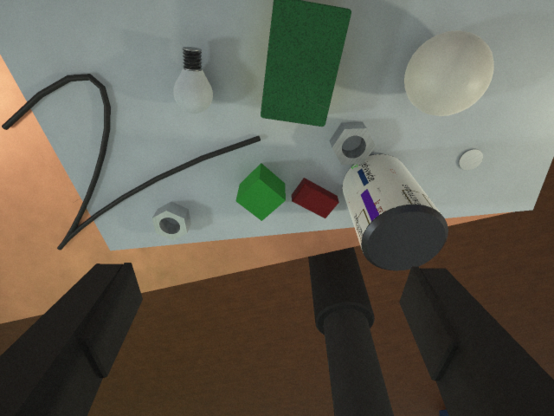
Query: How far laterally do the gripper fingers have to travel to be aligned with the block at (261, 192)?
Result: left: 0.6 inches
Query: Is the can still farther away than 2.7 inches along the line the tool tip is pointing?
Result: yes
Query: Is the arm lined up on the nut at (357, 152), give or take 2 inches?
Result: no
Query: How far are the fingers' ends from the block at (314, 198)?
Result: 10.9 inches
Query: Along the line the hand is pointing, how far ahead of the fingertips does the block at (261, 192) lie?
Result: 8.8 inches
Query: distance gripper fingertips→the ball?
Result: 9.4 inches
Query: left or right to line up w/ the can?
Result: right
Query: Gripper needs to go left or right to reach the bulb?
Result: left
